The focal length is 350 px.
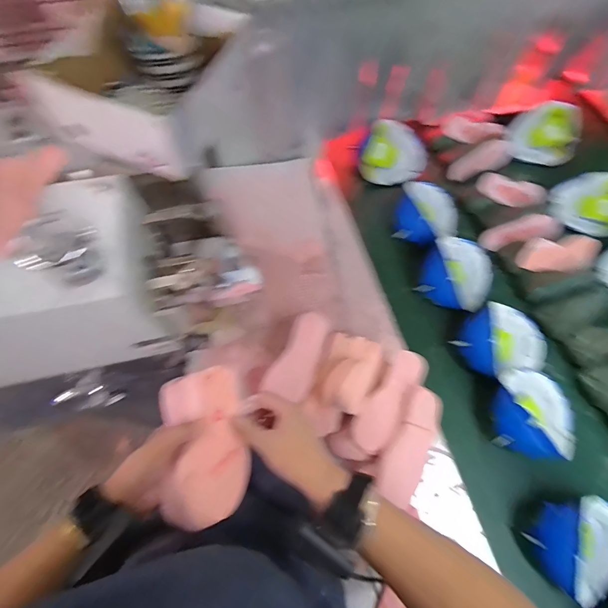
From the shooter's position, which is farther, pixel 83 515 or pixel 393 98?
pixel 393 98

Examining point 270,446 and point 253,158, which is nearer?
point 270,446

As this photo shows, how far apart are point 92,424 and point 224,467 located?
41.32 inches

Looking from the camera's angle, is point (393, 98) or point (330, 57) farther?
point (393, 98)

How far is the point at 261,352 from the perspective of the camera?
2.079 ft

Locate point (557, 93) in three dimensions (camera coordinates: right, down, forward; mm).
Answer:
(646, -537, 889)

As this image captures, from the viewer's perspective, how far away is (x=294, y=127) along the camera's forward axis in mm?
715

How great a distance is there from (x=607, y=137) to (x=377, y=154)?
2.112ft

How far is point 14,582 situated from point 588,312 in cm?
94.2

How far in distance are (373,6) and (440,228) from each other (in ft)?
1.400

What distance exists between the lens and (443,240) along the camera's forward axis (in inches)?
26.87

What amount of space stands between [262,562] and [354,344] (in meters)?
0.328

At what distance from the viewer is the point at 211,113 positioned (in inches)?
17.74

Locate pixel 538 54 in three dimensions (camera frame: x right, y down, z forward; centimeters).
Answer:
(51.3, -54.6, 76.3)

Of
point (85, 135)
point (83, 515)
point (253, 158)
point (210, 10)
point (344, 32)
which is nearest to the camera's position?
point (83, 515)

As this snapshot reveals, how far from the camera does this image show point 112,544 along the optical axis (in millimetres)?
334

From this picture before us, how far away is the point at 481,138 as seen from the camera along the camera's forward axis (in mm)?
859

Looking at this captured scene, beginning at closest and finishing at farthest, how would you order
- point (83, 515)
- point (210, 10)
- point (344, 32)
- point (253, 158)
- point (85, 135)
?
point (83, 515), point (85, 135), point (210, 10), point (344, 32), point (253, 158)

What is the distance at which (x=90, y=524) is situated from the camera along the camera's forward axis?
0.362 metres

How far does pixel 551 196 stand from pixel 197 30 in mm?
801

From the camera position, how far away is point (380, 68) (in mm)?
670

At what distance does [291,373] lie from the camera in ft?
1.764

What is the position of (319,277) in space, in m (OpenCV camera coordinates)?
(0.030, -0.052, 0.675)
